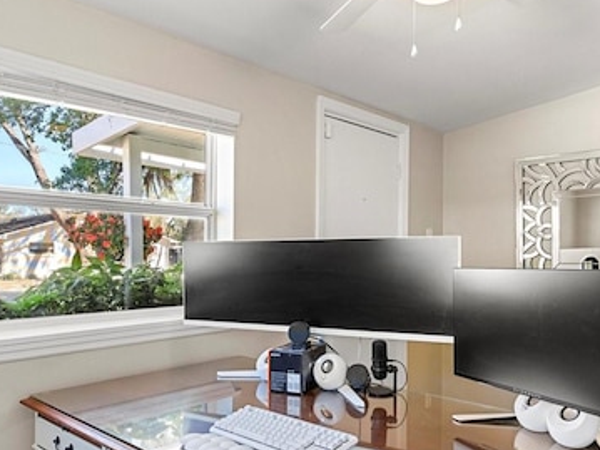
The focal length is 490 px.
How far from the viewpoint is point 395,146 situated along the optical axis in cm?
339

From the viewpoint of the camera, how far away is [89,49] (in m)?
1.90

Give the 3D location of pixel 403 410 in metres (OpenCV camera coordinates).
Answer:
(0.33, 0.58, 1.50)

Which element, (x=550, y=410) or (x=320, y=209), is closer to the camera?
(x=550, y=410)

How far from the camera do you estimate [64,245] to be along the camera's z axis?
194 cm

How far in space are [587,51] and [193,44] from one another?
2034mm

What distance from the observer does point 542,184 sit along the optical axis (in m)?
3.37

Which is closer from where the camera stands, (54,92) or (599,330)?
(599,330)

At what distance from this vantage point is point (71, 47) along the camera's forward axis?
73.1 inches

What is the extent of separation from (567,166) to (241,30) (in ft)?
7.80

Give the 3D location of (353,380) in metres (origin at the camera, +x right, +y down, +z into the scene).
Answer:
(0.19, 0.55, 1.69)

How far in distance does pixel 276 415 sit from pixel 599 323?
2.80ft

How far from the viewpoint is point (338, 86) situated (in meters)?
2.81

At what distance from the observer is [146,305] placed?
2.16 metres

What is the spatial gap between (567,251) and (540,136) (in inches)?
34.9

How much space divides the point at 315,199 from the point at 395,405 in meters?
1.41

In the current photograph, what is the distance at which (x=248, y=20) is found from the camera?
6.83 feet

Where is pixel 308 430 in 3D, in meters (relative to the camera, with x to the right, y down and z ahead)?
(0.02, 0.53, 1.24)

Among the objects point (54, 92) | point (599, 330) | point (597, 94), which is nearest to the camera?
point (599, 330)

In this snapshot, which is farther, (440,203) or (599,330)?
(440,203)

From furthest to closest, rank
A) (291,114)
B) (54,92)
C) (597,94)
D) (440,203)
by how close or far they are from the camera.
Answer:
(440,203) > (597,94) > (291,114) > (54,92)

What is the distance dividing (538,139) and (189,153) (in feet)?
8.05

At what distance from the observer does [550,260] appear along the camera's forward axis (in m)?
3.30
